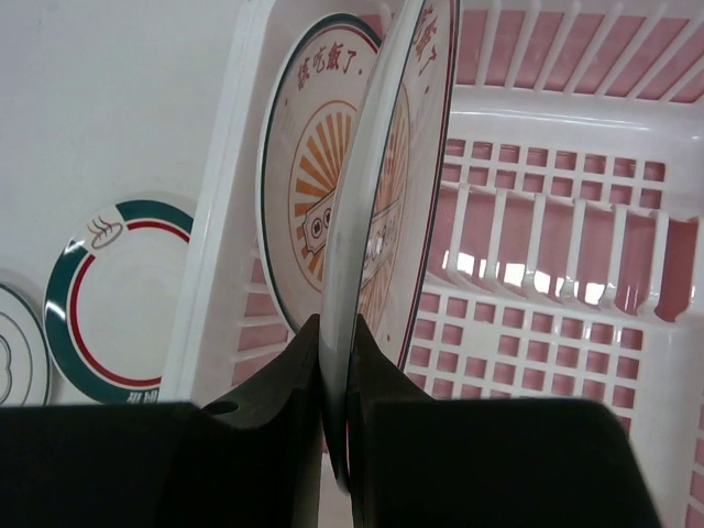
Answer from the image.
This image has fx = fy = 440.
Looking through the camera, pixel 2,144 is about 420 mm away.
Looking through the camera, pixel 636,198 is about 302 mm away.
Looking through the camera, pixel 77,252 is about 384 mm away.
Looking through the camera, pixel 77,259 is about 385 mm away.
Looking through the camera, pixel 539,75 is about 282 mm away.
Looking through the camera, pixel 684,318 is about 262 mm away.
